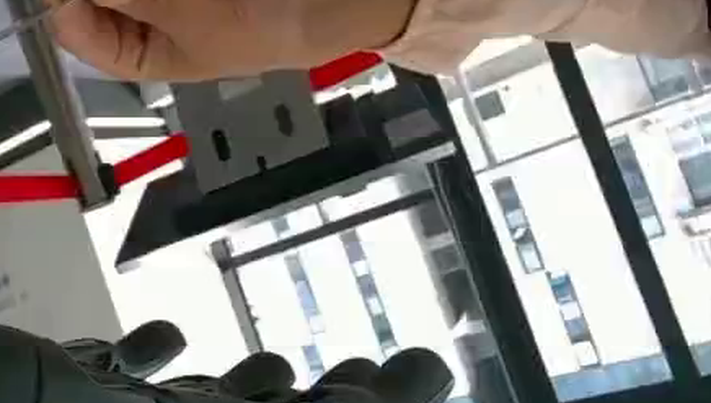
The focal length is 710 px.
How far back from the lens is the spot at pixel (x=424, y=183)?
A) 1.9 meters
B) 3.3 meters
B

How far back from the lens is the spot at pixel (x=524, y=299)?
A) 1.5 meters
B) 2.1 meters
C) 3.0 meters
C

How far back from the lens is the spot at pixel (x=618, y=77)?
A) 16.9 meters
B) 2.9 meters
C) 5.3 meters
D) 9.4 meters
B

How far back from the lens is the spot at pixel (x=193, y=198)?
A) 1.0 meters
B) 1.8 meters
A

